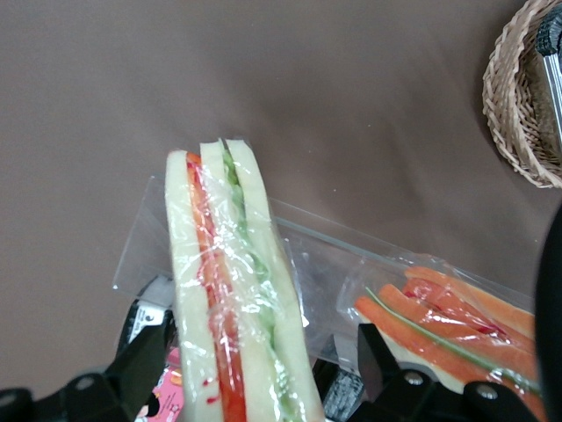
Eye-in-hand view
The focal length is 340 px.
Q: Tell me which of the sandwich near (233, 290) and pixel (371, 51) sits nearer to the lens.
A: Closer: the sandwich near (233, 290)
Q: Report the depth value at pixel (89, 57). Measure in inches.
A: 12.7 inches from the camera.
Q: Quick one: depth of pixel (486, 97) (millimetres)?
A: Roughly 326 millimetres from the viewpoint.
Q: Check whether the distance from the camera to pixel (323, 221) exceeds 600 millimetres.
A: nope
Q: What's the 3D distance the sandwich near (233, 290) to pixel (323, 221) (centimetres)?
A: Close to 23.7 centimetres.
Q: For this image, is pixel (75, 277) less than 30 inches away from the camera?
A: yep
